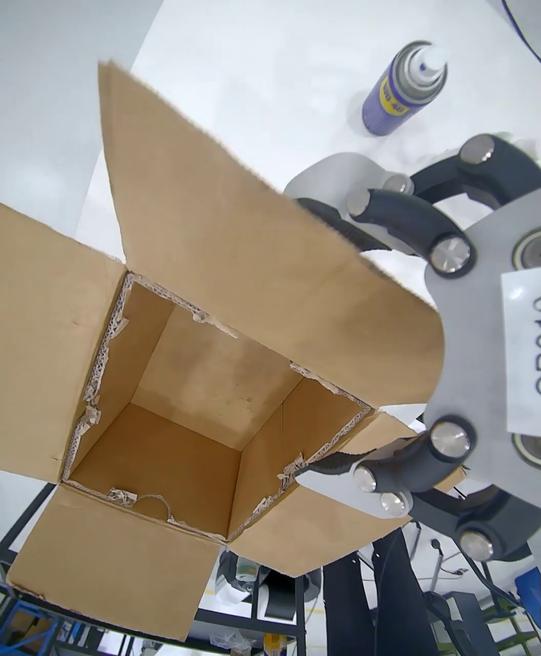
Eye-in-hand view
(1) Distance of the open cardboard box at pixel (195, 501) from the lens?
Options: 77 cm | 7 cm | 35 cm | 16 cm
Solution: 35 cm
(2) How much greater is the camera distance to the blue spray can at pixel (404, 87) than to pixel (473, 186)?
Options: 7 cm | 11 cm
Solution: 11 cm
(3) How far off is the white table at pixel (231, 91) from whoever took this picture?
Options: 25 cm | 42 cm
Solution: 25 cm
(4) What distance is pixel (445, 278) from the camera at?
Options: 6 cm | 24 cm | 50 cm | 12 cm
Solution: 6 cm
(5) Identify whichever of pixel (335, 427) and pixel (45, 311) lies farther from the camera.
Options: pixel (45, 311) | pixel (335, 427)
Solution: pixel (335, 427)
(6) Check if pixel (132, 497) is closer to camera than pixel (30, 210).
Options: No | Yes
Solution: Yes
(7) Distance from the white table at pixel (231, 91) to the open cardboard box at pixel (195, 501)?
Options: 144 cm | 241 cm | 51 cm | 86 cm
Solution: 51 cm
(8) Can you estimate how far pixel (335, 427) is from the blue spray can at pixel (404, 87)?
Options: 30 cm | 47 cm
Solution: 30 cm
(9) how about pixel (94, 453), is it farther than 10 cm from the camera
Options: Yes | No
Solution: Yes
